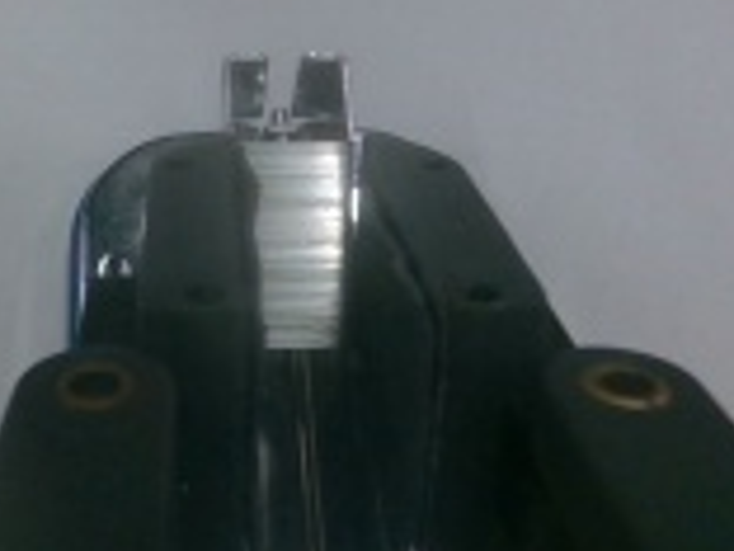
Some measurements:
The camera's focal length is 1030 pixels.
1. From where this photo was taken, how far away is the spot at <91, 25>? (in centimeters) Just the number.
16.6
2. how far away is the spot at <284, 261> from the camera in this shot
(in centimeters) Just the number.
9.3
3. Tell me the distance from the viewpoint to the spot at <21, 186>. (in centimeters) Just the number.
15.3
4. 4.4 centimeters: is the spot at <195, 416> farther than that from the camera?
yes
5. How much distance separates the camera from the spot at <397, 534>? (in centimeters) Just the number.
8.6
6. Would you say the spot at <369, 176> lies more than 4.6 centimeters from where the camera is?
yes
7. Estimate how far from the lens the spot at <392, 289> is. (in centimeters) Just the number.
8.4
